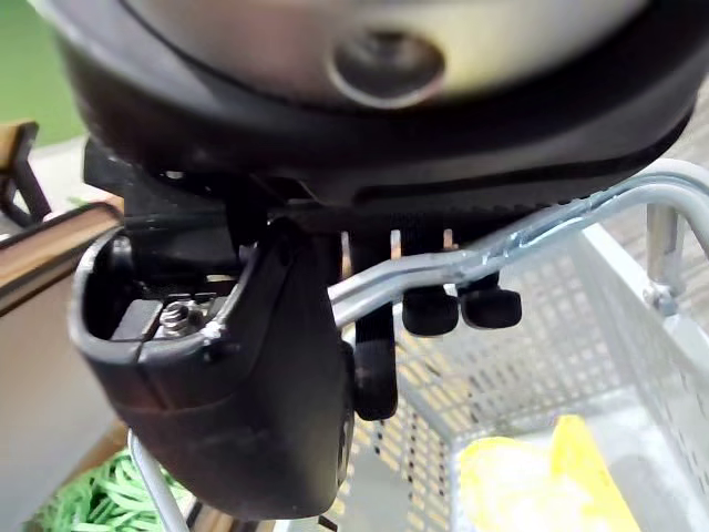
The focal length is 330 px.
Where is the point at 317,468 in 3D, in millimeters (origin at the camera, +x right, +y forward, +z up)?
(-9, 73, -43)

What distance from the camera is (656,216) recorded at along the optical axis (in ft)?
0.396

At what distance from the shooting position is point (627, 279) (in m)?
0.184

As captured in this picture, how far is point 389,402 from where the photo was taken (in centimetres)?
11.0

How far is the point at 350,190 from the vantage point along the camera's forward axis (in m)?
0.060

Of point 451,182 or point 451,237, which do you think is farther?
point 451,237

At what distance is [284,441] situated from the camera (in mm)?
62

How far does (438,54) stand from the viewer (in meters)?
0.043

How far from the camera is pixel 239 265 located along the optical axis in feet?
0.198

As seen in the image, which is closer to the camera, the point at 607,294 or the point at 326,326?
the point at 326,326

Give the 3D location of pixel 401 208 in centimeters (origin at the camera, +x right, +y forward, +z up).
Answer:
(0.8, 6.9, 1.3)

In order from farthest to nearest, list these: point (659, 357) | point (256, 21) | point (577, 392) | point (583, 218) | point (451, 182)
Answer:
1. point (577, 392)
2. point (659, 357)
3. point (583, 218)
4. point (451, 182)
5. point (256, 21)

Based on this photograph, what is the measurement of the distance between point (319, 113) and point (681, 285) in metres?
0.189

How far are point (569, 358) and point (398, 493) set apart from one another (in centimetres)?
19.5

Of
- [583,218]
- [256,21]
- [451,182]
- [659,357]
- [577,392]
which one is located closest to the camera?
[256,21]

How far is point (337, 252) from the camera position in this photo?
106 millimetres

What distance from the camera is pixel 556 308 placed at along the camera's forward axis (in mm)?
295

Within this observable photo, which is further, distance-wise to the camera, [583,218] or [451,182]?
[583,218]

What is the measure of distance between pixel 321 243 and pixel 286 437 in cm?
5.3

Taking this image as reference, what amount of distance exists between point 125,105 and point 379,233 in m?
0.067

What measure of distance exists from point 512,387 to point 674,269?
226mm

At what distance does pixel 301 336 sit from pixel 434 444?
0.324 m

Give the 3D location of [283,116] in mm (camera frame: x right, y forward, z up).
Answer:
(-11, 49, 23)
